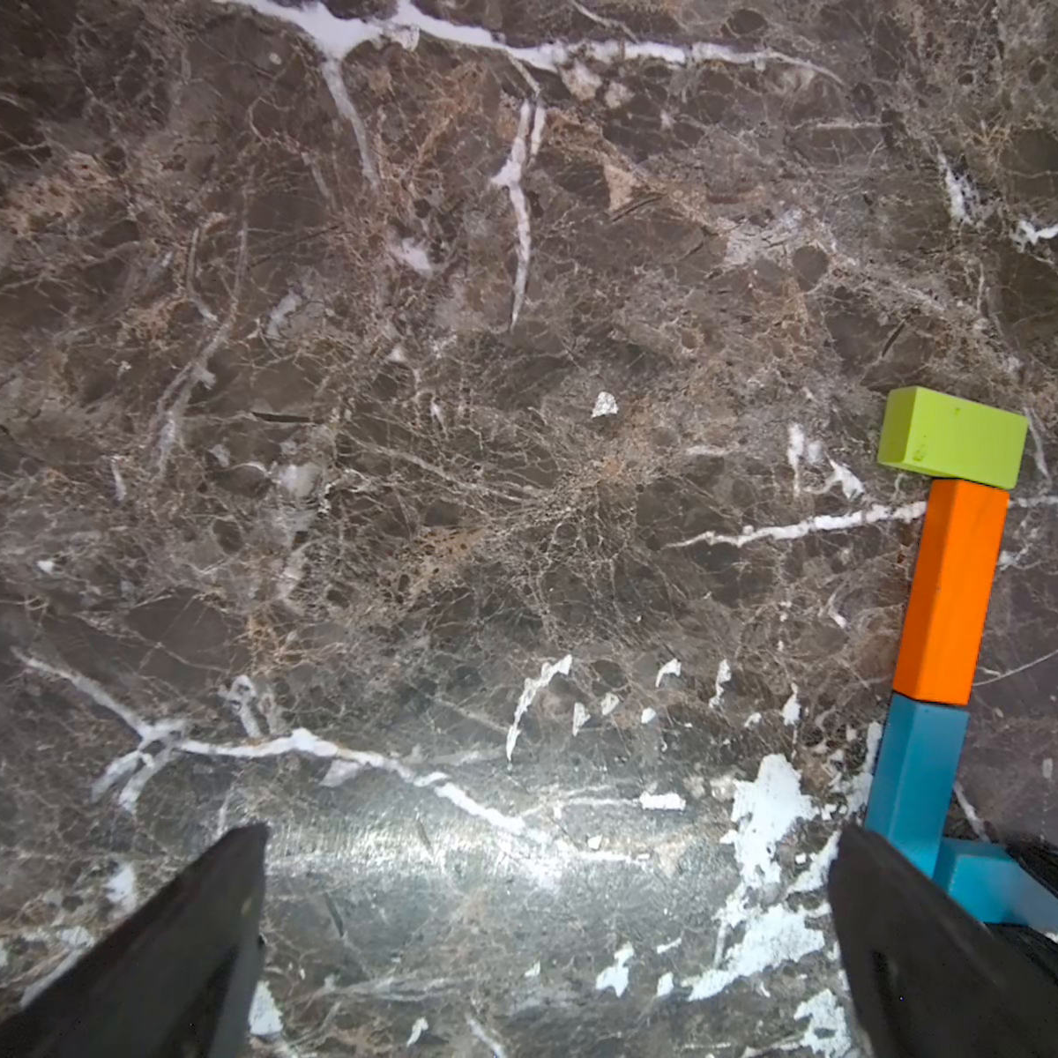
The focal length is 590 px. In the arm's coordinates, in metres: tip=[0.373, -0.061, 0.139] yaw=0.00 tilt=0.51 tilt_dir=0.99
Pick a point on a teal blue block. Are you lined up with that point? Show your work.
Teal blue block: at (924, 729)
Spot straight below the gripper: (450, 659)
Gap right in the image ≈ 0.200 m
Gap up in the image ≈ -0.038 m
Image right, in the arm's axes = (cos(yaw), sin(yaw)) = (cos(0.00), sin(0.00)) = (1.000, 0.000)
Image up, in the arm's axes = (-sin(yaw), cos(yaw)) = (0.000, 1.000)
Move = gap right × image right + gap up × image up = 0.200 × (1.000, 0.000) + (-0.038) × (0.000, 1.000) = (0.200, -0.038) m
Target = tip + move = (0.373, -0.061) + (0.200, -0.038) = (0.573, -0.099) m
Length of the move = √(0.200² + (-0.038)²) = 0.204 m
Lined up (within 0.02 m)? 0.204 ≥ 0.02, so no
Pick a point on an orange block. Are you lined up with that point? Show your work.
Orange block: at (965, 509)
Spot straight below the gripper: (450, 659)
Gap right in the image ≈ 0.215 m
Gap up in the image ≈ 0.051 m
Image right, in the arm's axes = (cos(yaw), sin(yaw)) = (cos(0.00), sin(0.00)) = (1.000, 0.000)
Image up, in the arm's axes = (-sin(yaw), cos(yaw)) = (0.000, 1.000)
Move = gap right × image right + gap up × image up = 0.215 × (1.000, 0.000) + 0.051 × (0.000, 1.000) = (0.215, 0.051) m
Target = tip + move = (0.373, -0.061) + (0.215, 0.051) = (0.588, -0.010) m
Length of the move = √(0.215² + 0.051²) = 0.221 m
Lined up (within 0.02 m)? 0.221 ≥ 0.02, so no
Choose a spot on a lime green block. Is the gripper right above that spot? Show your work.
Lime green block: at (948, 435)
Spot straight below the gripper: (450, 659)
Gap right in the image ≈ 0.204 m
Gap up in the image ≈ 0.080 m
Image right, in the arm's axes = (cos(yaw), sin(yaw)) = (cos(0.00), sin(0.00)) = (1.000, 0.000)
Image up, in the arm's axes = (-sin(yaw), cos(yaw)) = (0.000, 1.000)
Move = gap right × image right + gap up × image up = 0.204 × (1.000, 0.000) + 0.080 × (0.000, 1.000) = (0.204, 0.080) m
Target = tip + move = (0.373, -0.061) + (0.204, 0.080) = (0.577, 0.019) m
Length of the move = √(0.204² + 0.080²) = 0.219 m
Lined up (within 0.02 m)? 0.219 ≥ 0.02, so no
